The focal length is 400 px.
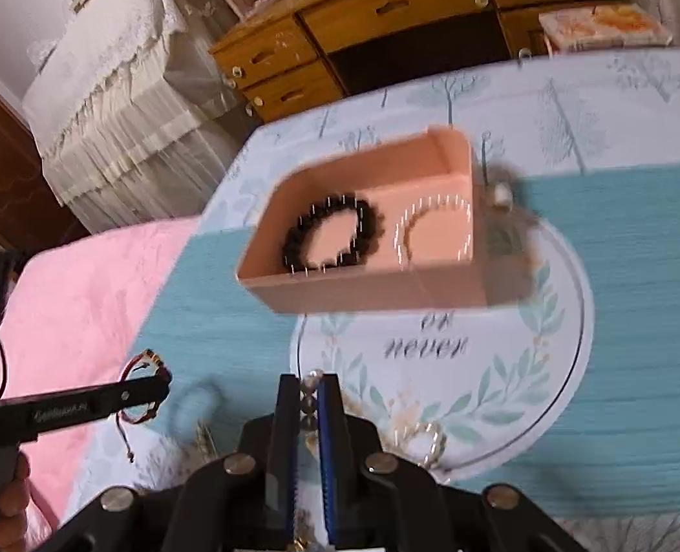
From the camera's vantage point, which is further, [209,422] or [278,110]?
[278,110]

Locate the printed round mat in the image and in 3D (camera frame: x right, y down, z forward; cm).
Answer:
(551, 387), at (11.3, 5.8, 18.3)

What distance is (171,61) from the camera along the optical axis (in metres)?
1.079

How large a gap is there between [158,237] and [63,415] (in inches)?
29.02

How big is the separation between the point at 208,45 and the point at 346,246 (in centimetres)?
120.4

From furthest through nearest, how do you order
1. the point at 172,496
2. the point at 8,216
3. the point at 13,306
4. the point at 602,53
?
the point at 8,216 → the point at 13,306 → the point at 602,53 → the point at 172,496

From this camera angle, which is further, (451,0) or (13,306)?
(13,306)

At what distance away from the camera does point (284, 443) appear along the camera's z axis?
83 millimetres

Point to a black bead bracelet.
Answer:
(331, 242)

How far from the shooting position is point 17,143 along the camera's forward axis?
7.600ft

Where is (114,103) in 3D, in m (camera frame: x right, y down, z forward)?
(-0.871, -0.687, 1.261)

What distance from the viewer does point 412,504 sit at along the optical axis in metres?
0.066

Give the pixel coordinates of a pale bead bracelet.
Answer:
(435, 235)

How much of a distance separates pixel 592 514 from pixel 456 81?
1.385 feet

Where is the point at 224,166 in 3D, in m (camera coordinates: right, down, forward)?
(-0.408, -0.395, 1.336)

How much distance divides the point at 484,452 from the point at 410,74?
3.961ft

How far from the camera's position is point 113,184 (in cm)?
162.1

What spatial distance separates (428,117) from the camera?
1.242 ft

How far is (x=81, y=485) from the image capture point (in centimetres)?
29.8

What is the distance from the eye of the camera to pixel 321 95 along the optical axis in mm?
1117
